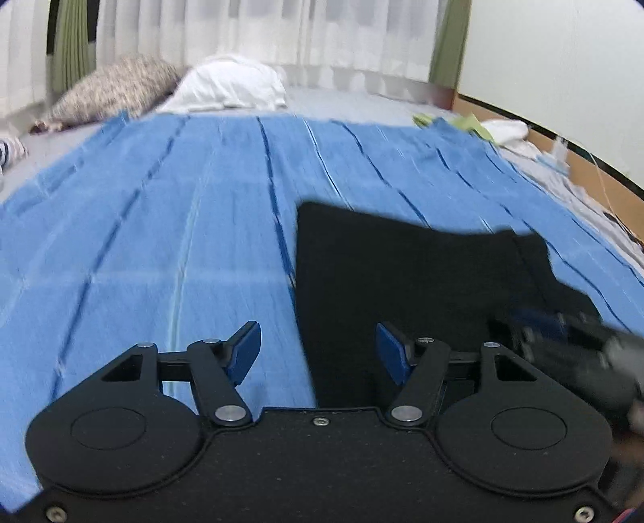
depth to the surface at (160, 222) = 0.32 m
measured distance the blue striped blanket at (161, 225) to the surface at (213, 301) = 0.14 m
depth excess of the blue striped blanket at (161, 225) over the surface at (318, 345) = 0.11 m
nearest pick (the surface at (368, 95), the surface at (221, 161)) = the surface at (221, 161)
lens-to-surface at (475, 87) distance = 1.27 m
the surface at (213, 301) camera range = 0.24 m
